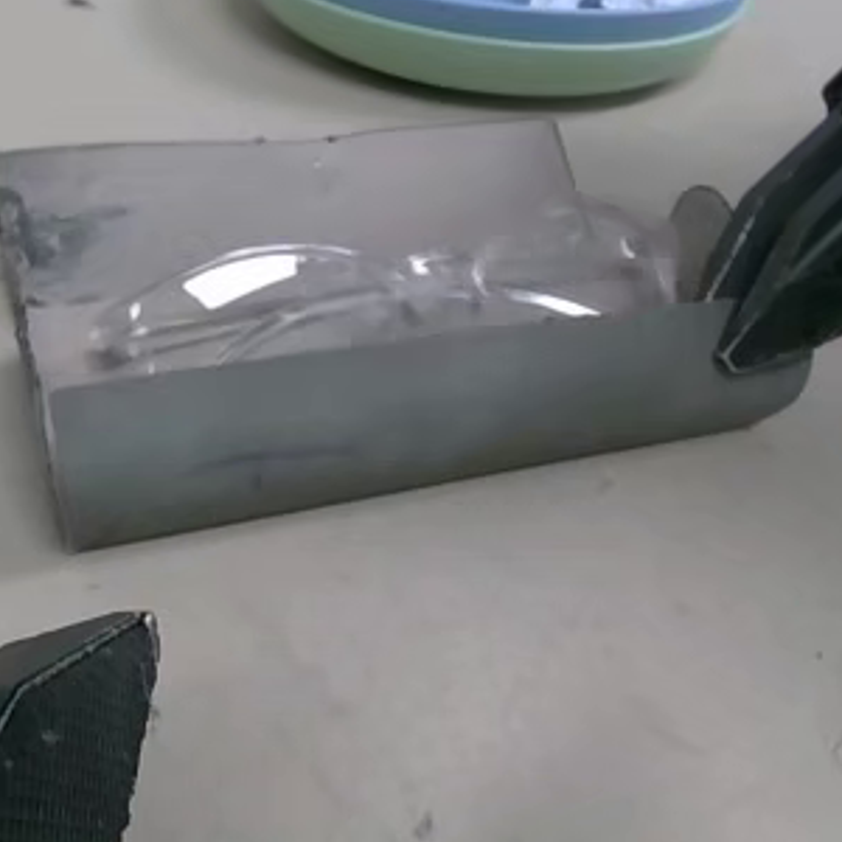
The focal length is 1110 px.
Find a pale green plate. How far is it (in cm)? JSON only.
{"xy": [492, 65], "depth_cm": 34.2}
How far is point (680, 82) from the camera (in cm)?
39.3
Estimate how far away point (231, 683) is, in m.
0.180
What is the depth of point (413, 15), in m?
0.330
